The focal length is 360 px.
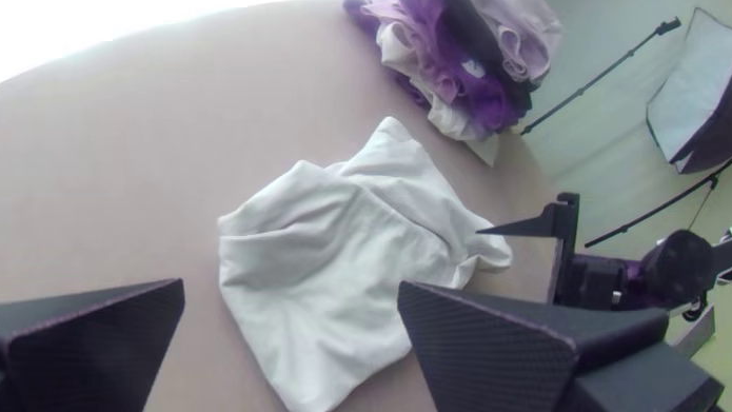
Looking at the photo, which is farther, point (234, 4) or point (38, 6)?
point (234, 4)

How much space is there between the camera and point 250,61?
384 mm

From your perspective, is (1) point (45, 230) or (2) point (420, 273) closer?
(1) point (45, 230)

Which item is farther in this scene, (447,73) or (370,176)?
(447,73)

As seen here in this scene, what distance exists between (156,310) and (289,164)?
289mm

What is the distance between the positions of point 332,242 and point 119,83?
26.1cm

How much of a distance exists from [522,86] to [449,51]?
0.115m

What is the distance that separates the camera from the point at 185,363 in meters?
0.235

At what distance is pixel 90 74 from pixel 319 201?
0.265m

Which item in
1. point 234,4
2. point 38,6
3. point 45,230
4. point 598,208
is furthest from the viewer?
point 598,208

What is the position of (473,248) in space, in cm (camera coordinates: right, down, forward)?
(12.6, 4.8, 40.7)

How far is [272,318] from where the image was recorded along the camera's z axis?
288mm

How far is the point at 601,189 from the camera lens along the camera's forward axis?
165.1cm

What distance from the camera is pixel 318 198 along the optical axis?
0.295m

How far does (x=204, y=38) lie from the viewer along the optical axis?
1.187 feet

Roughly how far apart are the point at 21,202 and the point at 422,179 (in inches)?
15.47

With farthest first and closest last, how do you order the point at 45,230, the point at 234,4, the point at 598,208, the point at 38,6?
the point at 598,208 > the point at 234,4 > the point at 38,6 > the point at 45,230

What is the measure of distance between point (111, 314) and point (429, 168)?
0.383 metres

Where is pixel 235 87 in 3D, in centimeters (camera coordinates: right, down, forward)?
(-13.7, -12.8, 35.8)

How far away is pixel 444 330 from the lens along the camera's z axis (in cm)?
8.6

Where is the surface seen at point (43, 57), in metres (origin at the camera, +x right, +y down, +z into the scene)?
(-0.321, -0.157, 0.239)

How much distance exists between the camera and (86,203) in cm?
23.1

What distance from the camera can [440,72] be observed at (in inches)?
18.77
